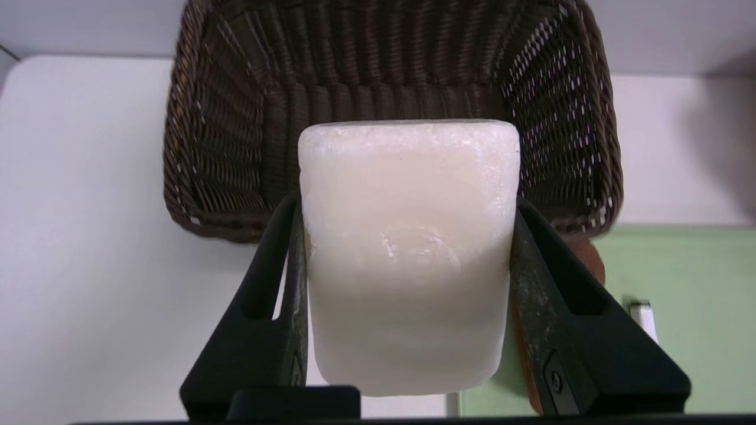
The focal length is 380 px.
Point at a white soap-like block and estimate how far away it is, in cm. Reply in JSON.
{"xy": [408, 182], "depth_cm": 10.8}
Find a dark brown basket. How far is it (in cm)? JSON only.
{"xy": [292, 64], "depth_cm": 35.0}
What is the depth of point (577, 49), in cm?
28.4
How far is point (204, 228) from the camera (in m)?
0.235
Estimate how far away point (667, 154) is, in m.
0.373
